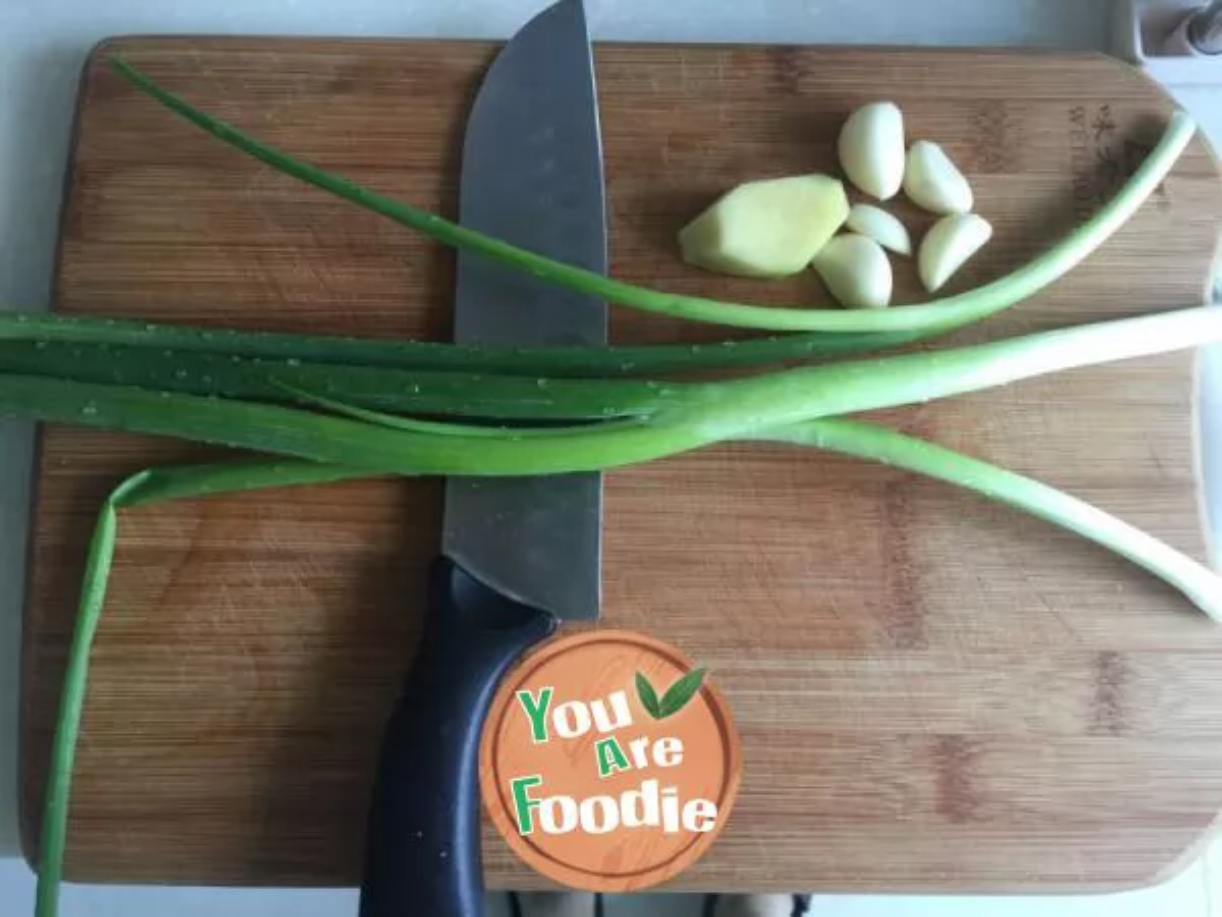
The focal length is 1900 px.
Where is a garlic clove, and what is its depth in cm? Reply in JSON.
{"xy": [874, 149], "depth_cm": 57.3}
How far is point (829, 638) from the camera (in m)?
0.565
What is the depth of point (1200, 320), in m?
0.571
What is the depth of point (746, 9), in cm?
62.4
